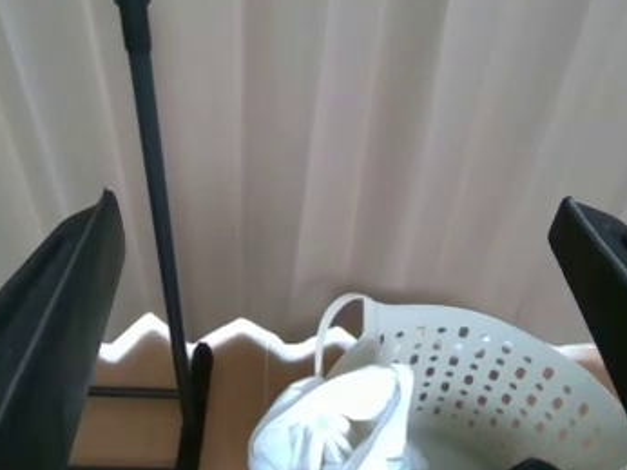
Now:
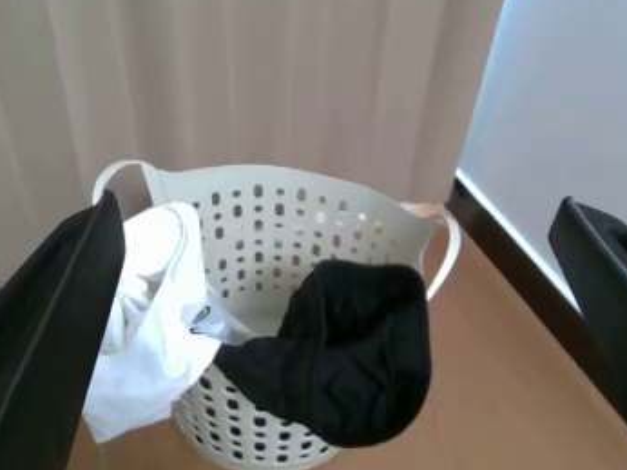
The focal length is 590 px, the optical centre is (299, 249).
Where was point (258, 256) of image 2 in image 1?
[444, 386]
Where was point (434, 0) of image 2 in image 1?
out of view
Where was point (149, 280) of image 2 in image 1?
[354, 422]
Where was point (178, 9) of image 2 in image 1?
[430, 151]
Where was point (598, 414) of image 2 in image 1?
out of view
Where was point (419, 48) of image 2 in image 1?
out of view
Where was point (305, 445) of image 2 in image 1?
out of view
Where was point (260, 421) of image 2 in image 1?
out of view
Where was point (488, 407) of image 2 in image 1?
out of view
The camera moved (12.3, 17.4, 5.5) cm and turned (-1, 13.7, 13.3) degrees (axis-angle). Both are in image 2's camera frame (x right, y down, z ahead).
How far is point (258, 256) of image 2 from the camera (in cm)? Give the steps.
Match in image 1: (444, 386)
Lens distortion: small
Without the rotation = (444, 386) rotated by (1, -13.7, -13.3) degrees = (326, 351)
Parallax in y = 351 - 256 = 95 px
Pixels from centre = 351 - 249 = 102 px
Depth = (focal length × move down - pixels from centre × move ahead) / parallax = (590 × 17.4 - 102 × 5.5) / 95 = (10266 - 561) / 95 = 9705 / 95 = 102.2 cm
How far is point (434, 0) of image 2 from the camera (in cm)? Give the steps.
Match in image 1: out of view, so can't triangulate
Depth ≈ 103.8 cm
